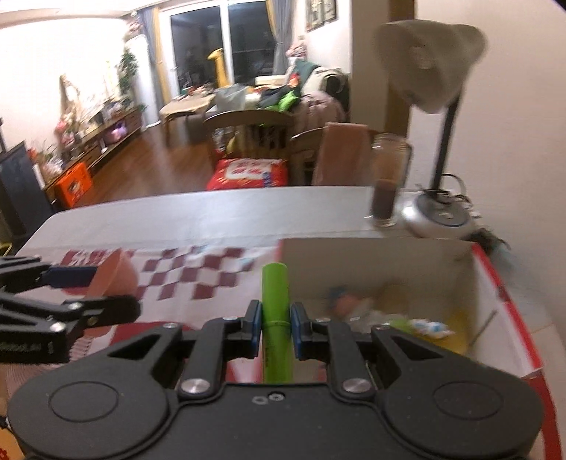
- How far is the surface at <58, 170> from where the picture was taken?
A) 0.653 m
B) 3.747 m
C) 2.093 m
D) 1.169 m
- C)
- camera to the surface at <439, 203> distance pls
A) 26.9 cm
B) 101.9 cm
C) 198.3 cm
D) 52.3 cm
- D)
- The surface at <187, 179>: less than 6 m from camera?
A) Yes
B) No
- A)
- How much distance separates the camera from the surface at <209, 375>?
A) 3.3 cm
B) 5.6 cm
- B)
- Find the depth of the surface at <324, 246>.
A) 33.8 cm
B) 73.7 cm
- A)
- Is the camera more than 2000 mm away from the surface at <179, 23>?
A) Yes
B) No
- A)
